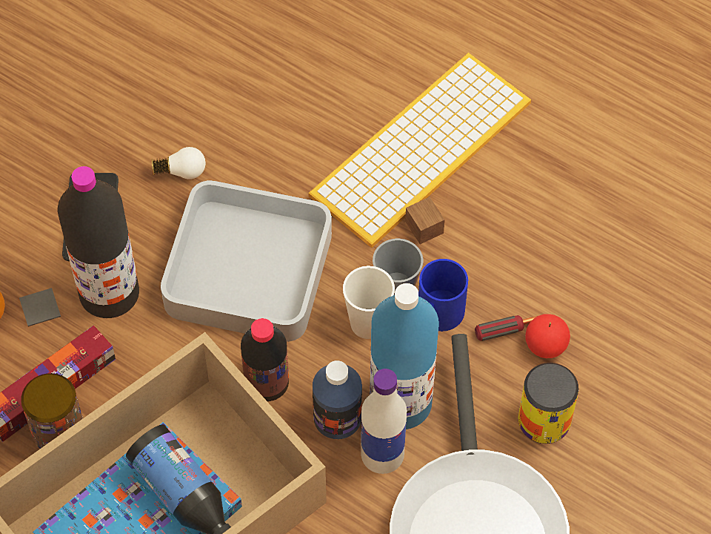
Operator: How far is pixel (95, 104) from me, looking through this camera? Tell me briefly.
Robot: Pixel (95, 104) sits about 2.92 m away.
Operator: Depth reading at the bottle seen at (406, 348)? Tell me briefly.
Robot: Estimated at 2.44 m.
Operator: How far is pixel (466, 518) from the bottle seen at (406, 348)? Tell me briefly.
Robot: Around 0.28 m.
